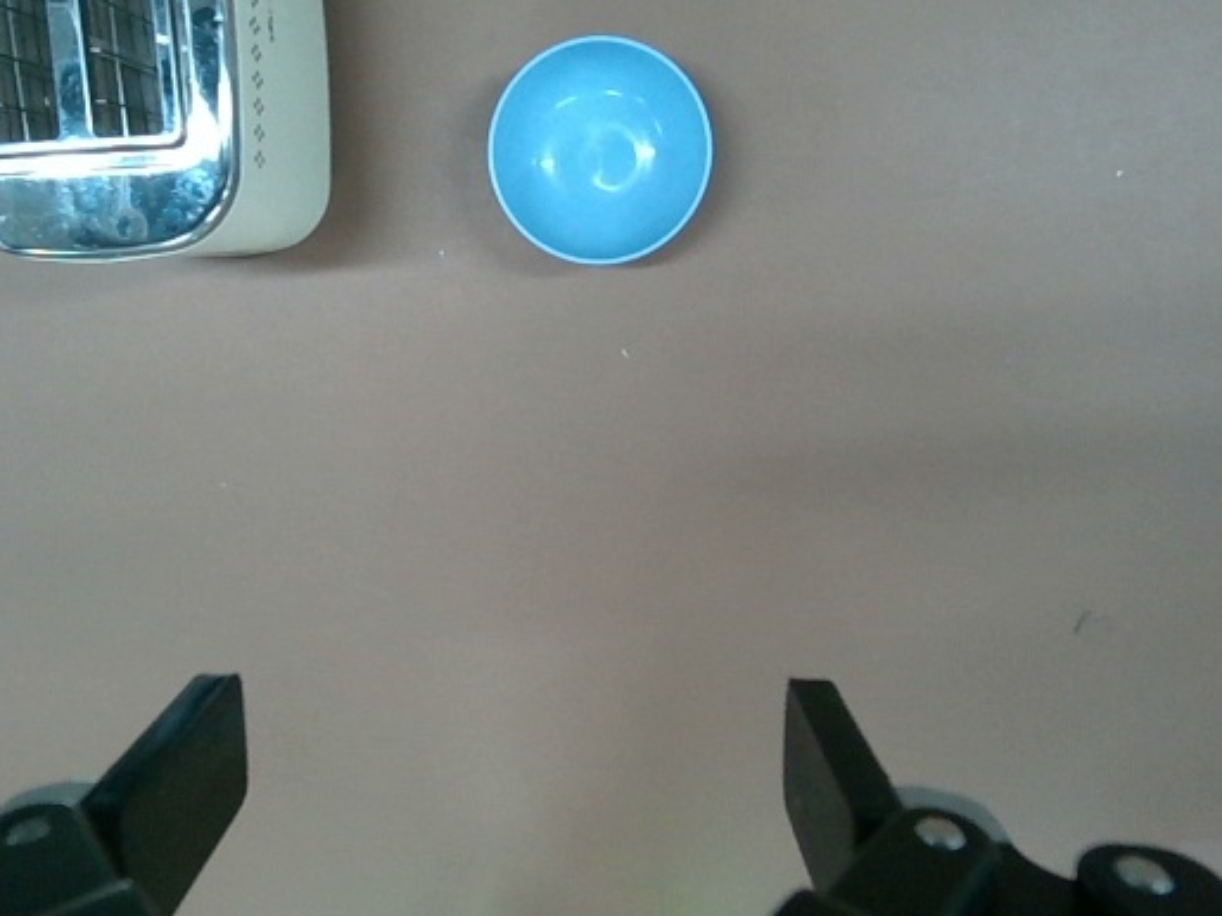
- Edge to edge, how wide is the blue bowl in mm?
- about 136 millimetres
